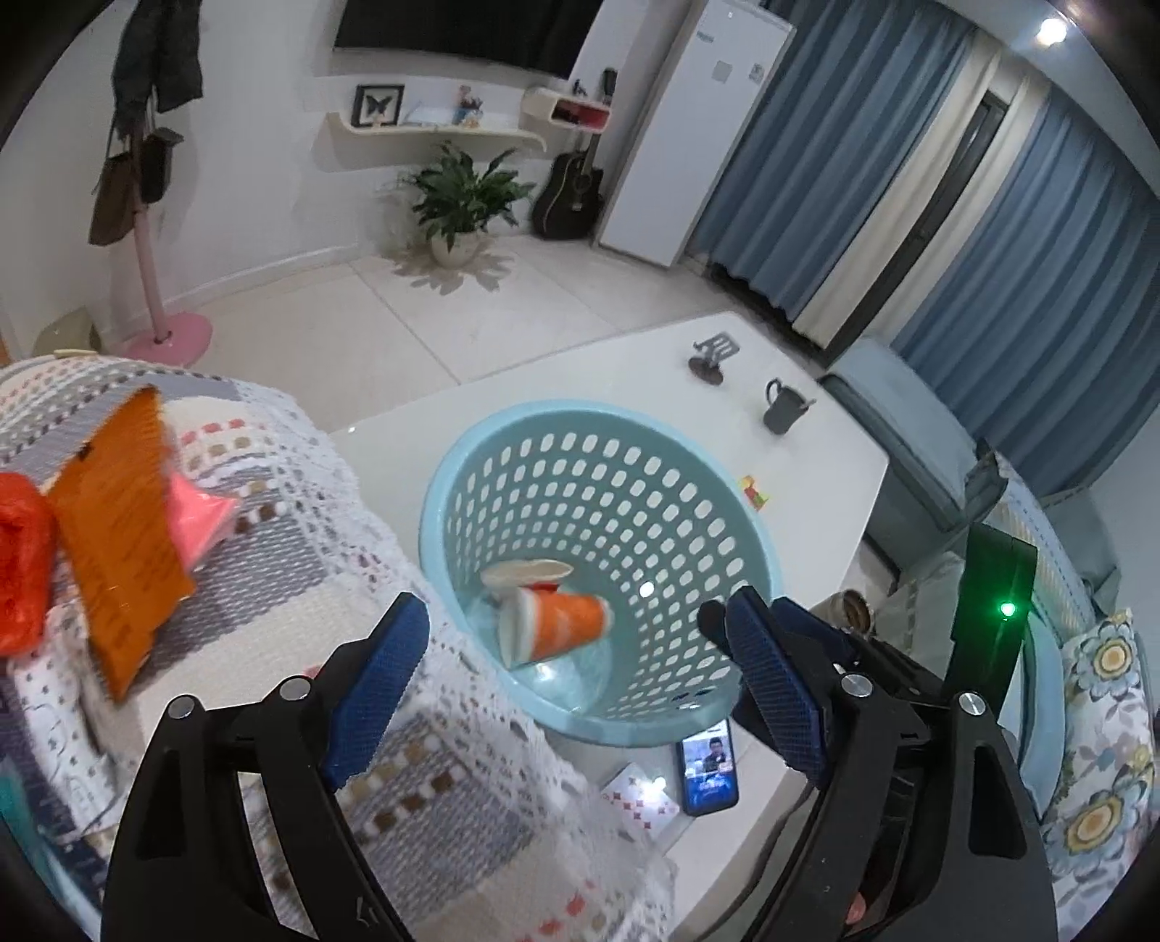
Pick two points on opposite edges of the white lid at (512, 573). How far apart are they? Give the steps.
True span ~ 9.5 cm
Opposite edges: (481, 579), (570, 565)
Span in the image = sqrt((570 - 481)**2 + (579 - 565)**2) = 90 px
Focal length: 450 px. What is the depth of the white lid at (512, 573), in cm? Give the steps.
Distance = focal length * true span / span in the image = 450 * 9.5 / 90 = 47.5 cm
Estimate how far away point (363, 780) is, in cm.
10.5
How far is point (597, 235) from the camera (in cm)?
221.5
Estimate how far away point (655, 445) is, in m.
0.39
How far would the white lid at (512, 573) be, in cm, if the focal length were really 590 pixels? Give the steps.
Distance = focal length * true span / span in the image = 590 * 9.5 / 90 = 62.3 cm
